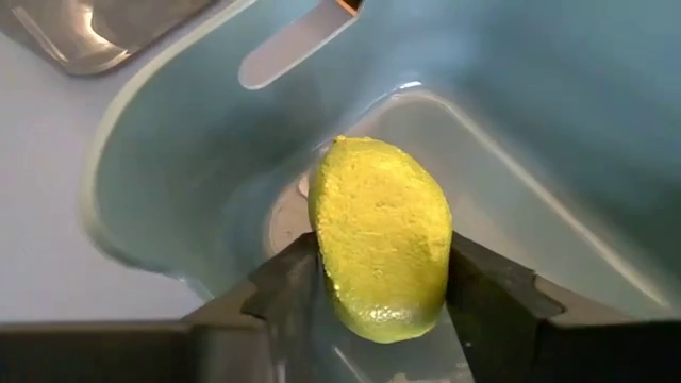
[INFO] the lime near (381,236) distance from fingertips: 0.019m.
